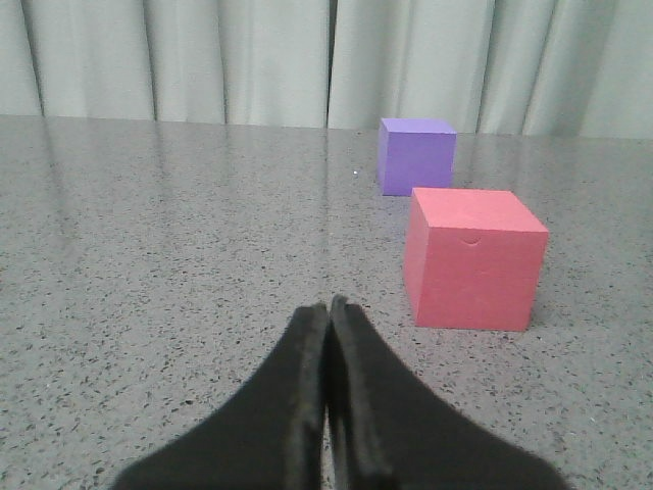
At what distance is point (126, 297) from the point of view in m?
0.29

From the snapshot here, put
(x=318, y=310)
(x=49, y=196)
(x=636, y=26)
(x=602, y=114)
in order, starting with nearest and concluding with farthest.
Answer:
(x=318, y=310)
(x=49, y=196)
(x=636, y=26)
(x=602, y=114)

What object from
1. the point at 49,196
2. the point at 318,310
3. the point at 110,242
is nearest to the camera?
the point at 318,310

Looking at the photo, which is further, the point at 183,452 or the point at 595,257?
the point at 595,257

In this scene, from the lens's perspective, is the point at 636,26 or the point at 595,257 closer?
the point at 595,257

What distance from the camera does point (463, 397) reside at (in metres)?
0.22

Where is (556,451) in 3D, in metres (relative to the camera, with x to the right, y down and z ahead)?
(0.089, 0.089, 0.197)

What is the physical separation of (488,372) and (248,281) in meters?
0.15

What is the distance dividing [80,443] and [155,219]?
22.0cm

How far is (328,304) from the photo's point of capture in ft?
0.93

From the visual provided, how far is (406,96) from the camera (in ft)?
2.29

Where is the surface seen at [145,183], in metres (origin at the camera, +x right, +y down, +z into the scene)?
(-0.169, -0.036, 0.467)

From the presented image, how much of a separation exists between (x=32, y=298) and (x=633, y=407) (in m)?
0.31

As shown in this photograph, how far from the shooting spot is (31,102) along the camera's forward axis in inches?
27.03

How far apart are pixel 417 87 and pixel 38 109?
52.4 centimetres

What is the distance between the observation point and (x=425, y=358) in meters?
0.25

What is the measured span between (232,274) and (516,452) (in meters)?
0.27

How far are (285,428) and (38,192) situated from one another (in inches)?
17.42

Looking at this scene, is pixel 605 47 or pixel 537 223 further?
pixel 605 47

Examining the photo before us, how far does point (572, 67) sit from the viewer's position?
0.69 m

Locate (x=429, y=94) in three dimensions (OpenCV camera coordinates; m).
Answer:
(0.140, -0.177, 0.693)

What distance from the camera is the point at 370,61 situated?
0.68 m

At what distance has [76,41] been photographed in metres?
0.65
